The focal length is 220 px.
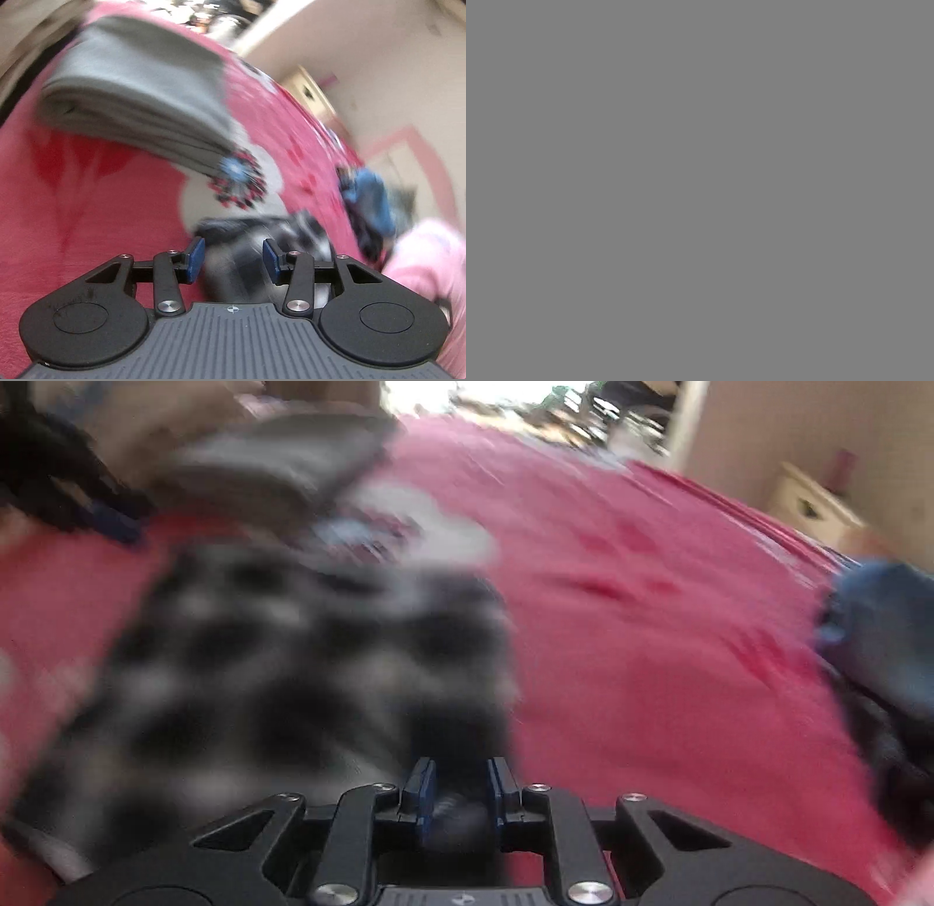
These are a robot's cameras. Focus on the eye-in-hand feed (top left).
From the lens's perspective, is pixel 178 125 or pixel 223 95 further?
pixel 223 95

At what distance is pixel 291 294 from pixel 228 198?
0.208 meters

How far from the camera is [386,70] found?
50.69 inches

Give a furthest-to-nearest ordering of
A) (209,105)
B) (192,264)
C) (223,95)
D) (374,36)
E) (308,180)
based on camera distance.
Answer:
(374,36), (308,180), (223,95), (209,105), (192,264)

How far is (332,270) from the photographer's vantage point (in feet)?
0.285

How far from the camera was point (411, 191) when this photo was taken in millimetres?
1030

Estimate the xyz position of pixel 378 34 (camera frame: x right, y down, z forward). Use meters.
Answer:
(1.278, -1.391, 1.226)

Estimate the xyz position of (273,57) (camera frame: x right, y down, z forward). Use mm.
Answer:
(316, -1077, 1489)

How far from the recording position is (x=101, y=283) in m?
0.071

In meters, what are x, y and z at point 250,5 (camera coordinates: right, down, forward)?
(0.133, -1.606, 1.364)

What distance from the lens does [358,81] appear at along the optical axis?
1.500m

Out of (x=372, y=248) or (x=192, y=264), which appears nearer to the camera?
(x=192, y=264)

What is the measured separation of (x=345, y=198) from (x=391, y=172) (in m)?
0.901

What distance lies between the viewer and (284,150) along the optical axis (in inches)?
19.34

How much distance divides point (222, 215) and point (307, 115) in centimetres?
73.2

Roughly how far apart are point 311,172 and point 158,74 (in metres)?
0.451

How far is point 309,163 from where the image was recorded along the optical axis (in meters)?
0.571

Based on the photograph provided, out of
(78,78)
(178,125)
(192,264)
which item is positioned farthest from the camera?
(178,125)

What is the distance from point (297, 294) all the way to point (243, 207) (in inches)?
8.53

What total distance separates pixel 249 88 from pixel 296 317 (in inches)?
21.58

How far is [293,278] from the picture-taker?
0.252ft

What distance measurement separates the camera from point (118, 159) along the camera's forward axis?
190 mm

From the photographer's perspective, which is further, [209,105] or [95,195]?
[209,105]
